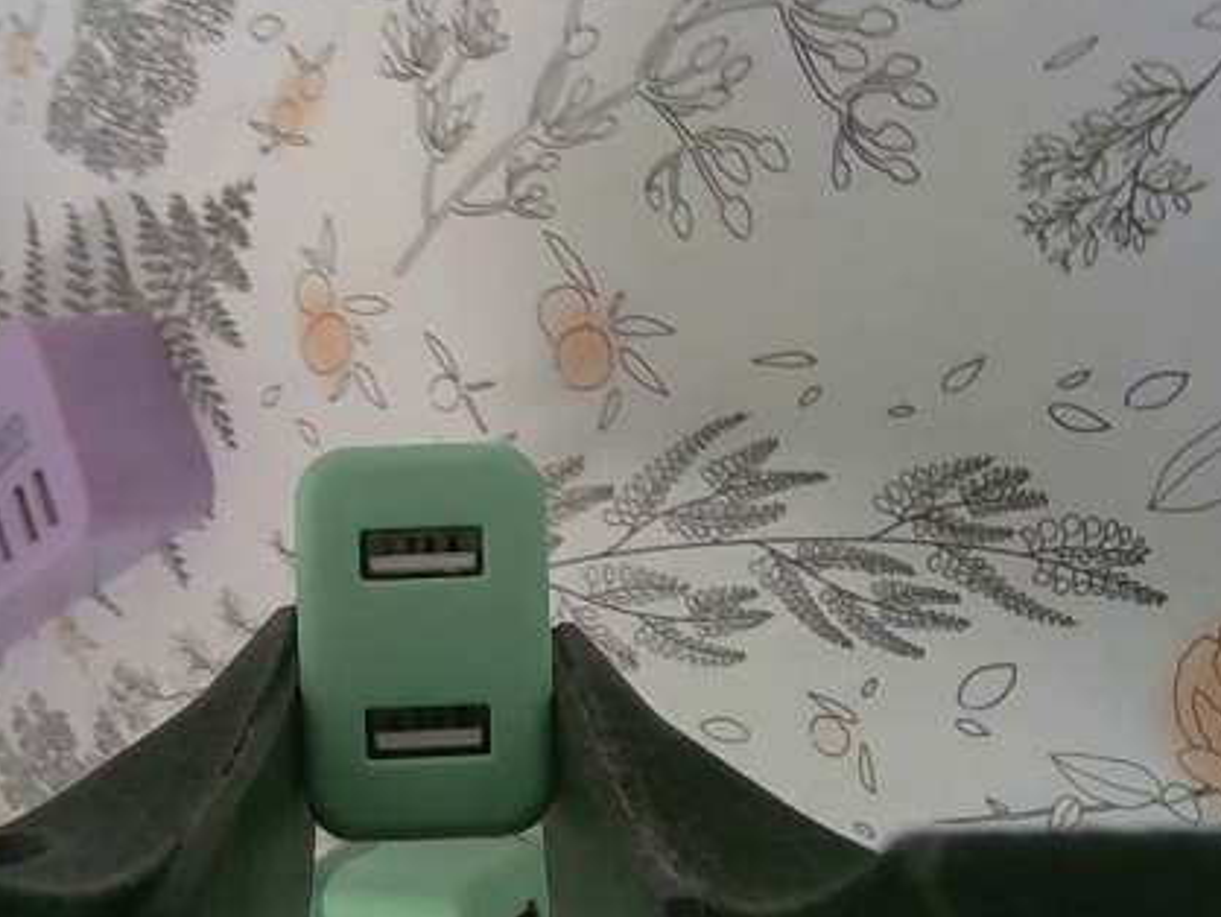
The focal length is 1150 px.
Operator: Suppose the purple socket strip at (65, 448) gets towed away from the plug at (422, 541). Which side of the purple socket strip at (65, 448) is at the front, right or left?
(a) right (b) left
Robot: b
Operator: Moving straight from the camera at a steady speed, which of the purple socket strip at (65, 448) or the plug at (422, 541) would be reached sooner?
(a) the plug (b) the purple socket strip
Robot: a
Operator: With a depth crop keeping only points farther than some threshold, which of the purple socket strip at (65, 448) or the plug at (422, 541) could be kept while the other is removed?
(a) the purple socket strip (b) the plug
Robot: a
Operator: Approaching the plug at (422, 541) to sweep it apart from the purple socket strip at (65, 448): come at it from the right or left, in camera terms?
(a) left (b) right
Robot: a
